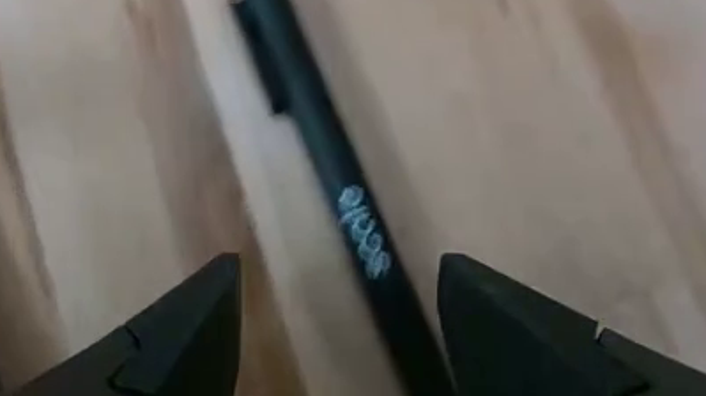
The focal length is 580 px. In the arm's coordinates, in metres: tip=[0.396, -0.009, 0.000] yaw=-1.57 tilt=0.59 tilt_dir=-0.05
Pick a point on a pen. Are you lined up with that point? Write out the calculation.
Pen: pixel (322, 165)
Going straight down, the gripper lands at: (343, 289)
Offset right in the image ~ -0.005 m
Offset up in the image ~ 0.027 m
Image right, in the arm's axes = (cos(yaw), sin(yaw)) = (cos(-1.57), sin(-1.57)) = (0.001, -1.000)
Image up, in the arm's axes = (-sin(yaw), cos(yaw)) = (1.000, 0.001)
Move = offset right * image right + offset up * image up = -0.005 * (0.001, -1.000) + 0.027 * (1.000, 0.001) = (0.027, 0.005) m
Goal = tip + move = (0.396, -0.009) + (0.027, 0.005) = (0.423, -0.004) m
Distance to move = sqrt(0.027**2 + 0.005**2) = 0.027 m
Lined up (within 0.02 m)? 0.027 >= 0.02, so no
